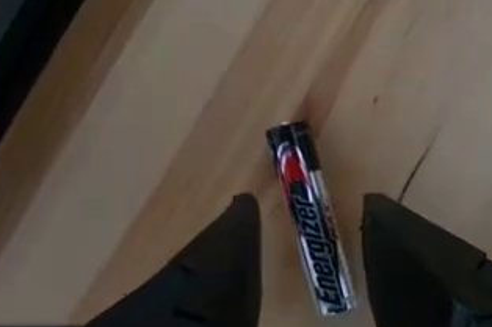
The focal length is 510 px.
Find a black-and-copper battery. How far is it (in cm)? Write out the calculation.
Position in the image: (289, 136)
Endpoints: (286, 125), (339, 313)
Size in the image = sqrt((339 - 286)**2 + (313 - 125)**2) = 195 px
Physical size ~ 4.3 cm
Depth = focal length * physical size / size in the image = 510 * 4.3 / 195 = 11.2 cm
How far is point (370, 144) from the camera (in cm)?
11.6
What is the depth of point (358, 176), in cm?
11.6
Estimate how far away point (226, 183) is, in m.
0.12
